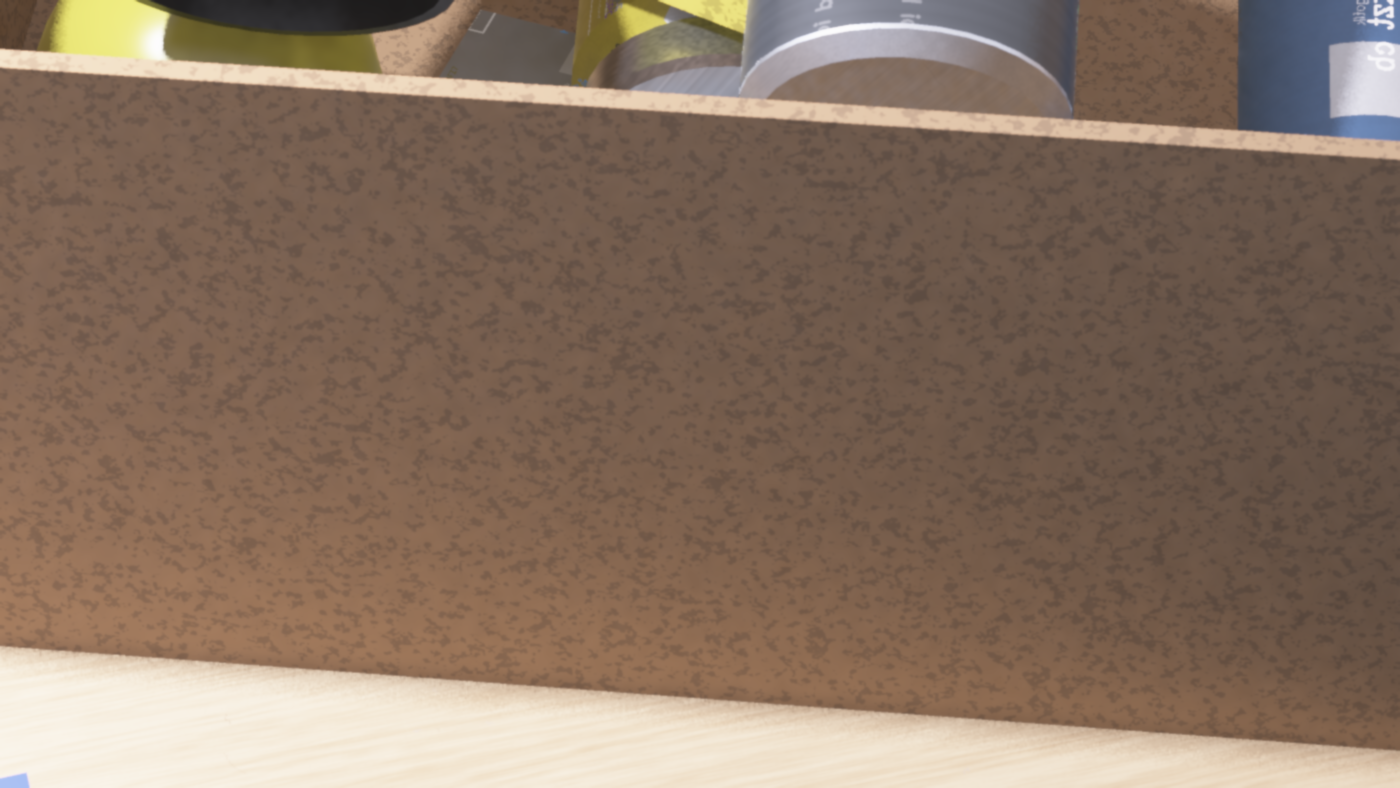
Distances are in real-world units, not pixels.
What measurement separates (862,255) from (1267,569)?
0.386 feet

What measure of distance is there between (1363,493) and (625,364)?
5.84 inches

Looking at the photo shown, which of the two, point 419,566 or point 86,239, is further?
point 419,566

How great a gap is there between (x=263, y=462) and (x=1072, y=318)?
0.171 metres

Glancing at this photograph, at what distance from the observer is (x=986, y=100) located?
77.0 cm

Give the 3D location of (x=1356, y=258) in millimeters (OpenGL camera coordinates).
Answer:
(122, 25, -743)

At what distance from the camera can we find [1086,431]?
2.572 ft

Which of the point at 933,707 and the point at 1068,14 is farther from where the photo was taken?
the point at 933,707

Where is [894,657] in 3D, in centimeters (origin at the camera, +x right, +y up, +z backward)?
(4.1, -5.5, -84.0)

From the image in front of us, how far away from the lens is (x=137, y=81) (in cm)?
73.9

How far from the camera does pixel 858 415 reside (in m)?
0.787

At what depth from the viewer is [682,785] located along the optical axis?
2.754 ft

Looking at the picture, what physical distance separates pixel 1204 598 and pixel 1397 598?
0.128ft

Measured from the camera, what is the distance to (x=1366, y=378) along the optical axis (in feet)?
2.514

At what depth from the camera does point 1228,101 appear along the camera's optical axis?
38.66 inches

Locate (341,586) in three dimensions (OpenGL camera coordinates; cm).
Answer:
(-7.5, -4.1, -83.9)

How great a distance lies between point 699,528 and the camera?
0.816m

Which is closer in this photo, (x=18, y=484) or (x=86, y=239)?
(x=86, y=239)

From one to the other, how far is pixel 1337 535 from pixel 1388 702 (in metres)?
0.054

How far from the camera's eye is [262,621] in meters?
0.850

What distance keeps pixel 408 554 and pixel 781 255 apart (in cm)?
12.1
